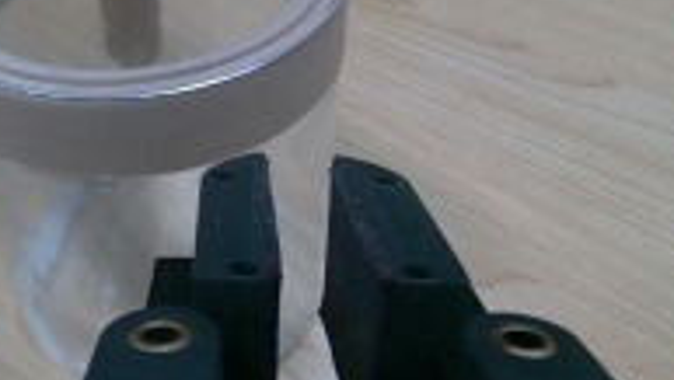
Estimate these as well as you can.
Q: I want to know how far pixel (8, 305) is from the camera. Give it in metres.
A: Estimated at 0.190 metres.
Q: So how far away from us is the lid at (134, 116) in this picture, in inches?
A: Estimated at 4.4 inches.
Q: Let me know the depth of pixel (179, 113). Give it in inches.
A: Somewhere near 4.5 inches.
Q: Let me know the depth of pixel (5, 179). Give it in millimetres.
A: Depth: 129 millimetres.
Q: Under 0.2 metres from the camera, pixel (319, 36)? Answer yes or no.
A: yes
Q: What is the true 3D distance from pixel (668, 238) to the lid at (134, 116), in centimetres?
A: Roughly 16.7 centimetres.
